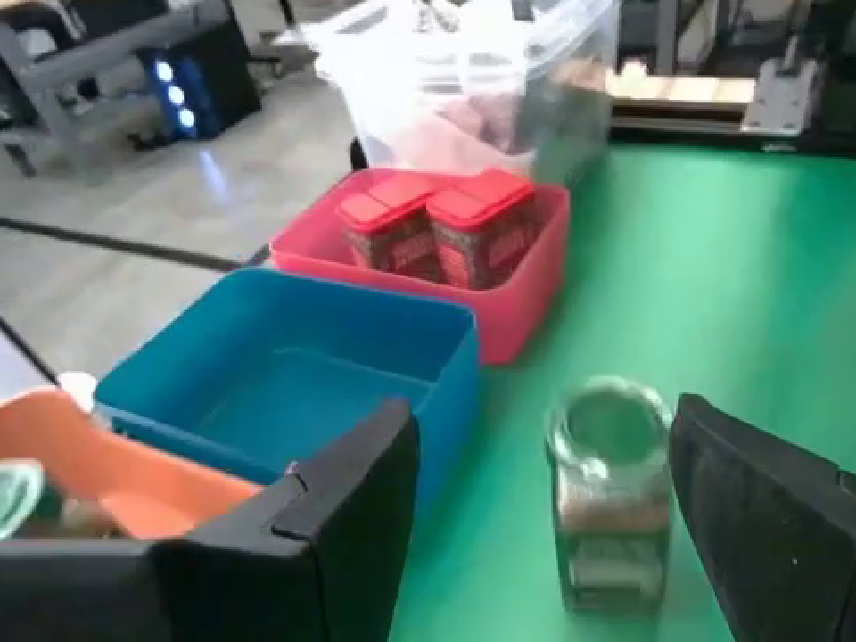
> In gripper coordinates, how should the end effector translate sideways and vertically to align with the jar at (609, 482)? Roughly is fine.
The gripper should go 3 cm to the right and 5 cm down.
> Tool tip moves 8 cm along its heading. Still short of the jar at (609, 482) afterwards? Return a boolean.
False
